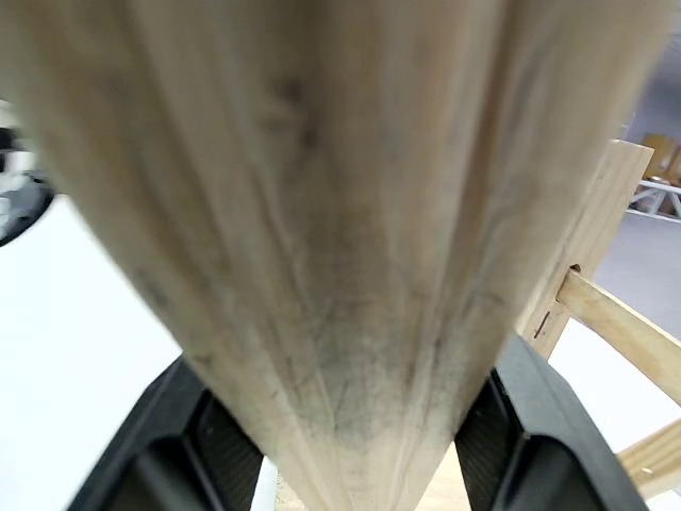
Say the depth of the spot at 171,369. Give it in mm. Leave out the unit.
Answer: 69
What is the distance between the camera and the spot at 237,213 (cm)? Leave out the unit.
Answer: 5.1
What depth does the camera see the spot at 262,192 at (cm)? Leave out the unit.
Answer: 5.0
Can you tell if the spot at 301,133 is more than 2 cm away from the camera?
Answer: Yes
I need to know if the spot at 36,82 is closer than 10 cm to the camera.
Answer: Yes
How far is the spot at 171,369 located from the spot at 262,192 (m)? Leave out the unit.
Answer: 0.045
